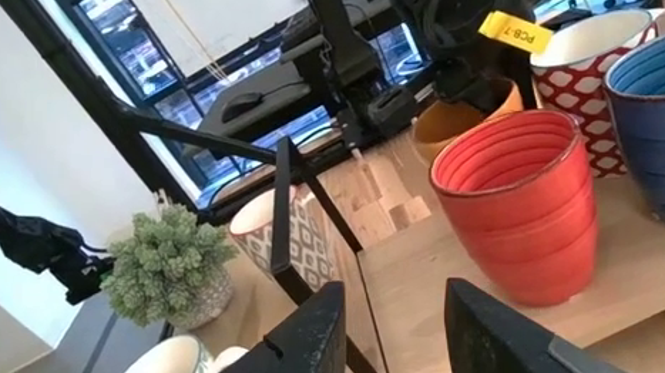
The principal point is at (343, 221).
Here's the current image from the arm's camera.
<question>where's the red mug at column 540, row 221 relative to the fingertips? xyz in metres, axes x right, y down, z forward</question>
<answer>(0.091, -0.018, 0.139)</answer>
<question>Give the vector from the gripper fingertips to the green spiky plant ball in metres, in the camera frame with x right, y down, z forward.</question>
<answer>(-0.204, 0.020, 0.396)</answer>
